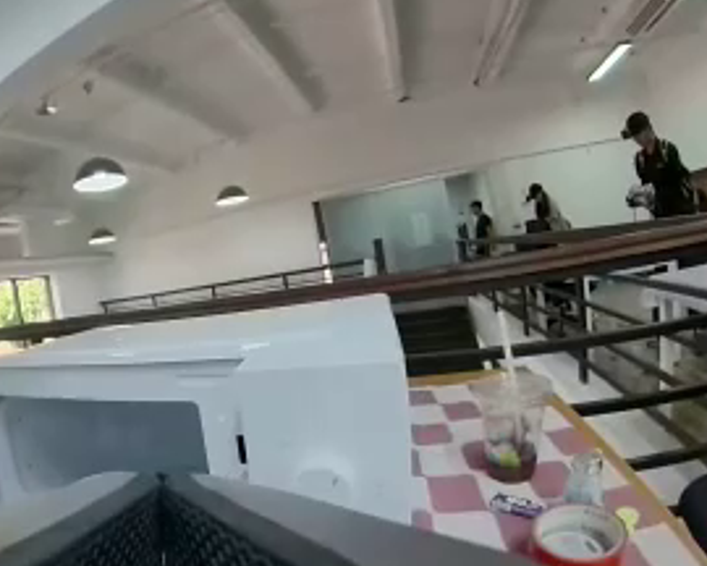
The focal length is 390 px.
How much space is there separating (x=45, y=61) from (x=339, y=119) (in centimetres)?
543.3

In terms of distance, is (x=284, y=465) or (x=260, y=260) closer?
(x=284, y=465)

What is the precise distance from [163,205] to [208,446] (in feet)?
21.465

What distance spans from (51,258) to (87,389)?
5.874 meters

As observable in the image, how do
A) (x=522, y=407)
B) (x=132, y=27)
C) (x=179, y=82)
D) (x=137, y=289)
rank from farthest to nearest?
(x=137, y=289) > (x=179, y=82) > (x=132, y=27) > (x=522, y=407)

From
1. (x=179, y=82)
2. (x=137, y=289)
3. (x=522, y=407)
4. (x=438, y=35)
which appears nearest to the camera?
(x=522, y=407)

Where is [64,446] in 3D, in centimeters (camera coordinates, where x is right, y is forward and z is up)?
(-39.0, 44.0, -25.0)

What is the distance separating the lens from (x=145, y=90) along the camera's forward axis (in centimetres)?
402.1

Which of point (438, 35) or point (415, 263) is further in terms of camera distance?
point (415, 263)

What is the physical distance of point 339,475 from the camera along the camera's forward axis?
0.769 feet

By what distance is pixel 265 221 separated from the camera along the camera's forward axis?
6.005 meters

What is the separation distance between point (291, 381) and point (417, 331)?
621.0cm

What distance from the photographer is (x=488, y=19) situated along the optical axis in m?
4.902

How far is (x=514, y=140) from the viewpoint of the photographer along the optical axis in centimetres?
631.3

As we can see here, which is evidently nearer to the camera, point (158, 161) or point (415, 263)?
point (158, 161)

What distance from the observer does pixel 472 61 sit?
6.056 metres

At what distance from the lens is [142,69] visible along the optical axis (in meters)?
3.905

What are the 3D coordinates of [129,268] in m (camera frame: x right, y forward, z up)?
(-3.597, 5.796, 0.232)

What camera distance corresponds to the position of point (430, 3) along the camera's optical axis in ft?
14.207

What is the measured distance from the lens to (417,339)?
6319 millimetres

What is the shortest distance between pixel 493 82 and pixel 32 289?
7.823m

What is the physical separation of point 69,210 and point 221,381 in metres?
6.201

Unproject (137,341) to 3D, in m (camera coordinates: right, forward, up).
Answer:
(-0.214, 0.362, -0.064)
